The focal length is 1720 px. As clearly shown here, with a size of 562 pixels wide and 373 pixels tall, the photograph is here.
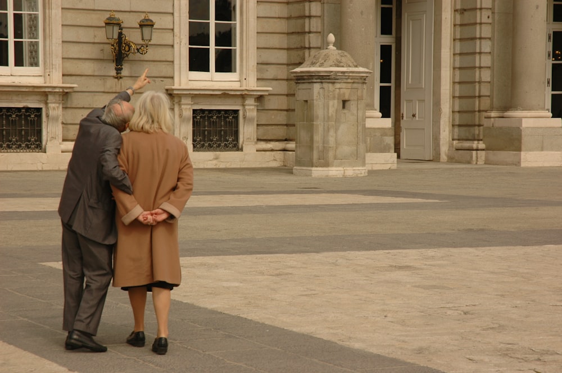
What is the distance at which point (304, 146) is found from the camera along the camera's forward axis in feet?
111

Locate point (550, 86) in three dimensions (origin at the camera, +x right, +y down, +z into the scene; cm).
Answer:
(705, -263, 4500)

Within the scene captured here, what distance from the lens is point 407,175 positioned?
114ft

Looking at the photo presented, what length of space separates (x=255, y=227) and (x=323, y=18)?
2143 cm

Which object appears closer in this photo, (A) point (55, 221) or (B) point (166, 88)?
(A) point (55, 221)

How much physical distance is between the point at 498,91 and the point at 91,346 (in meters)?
32.8

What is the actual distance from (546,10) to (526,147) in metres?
3.97

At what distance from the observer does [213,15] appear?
131 feet

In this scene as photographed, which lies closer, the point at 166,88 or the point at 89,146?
the point at 89,146

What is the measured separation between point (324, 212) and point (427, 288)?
929 centimetres

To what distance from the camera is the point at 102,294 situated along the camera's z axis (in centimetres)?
954

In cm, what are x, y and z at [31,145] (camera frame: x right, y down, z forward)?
(-530, -87, 3652)

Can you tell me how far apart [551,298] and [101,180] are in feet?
12.9

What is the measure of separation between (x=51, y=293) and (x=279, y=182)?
19.3 meters

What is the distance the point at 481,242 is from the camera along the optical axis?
1721cm

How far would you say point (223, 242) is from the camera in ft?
55.8

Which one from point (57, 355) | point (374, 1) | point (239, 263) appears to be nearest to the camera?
point (57, 355)

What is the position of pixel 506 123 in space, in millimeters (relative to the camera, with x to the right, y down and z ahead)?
(5250, -1481, 40133)

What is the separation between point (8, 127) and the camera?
118 ft

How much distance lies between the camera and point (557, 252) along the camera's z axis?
52.7 feet

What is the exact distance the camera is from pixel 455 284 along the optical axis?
13.0 m

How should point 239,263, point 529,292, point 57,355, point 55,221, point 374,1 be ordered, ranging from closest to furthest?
point 57,355 < point 529,292 < point 239,263 < point 55,221 < point 374,1

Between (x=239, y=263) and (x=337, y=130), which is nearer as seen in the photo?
(x=239, y=263)
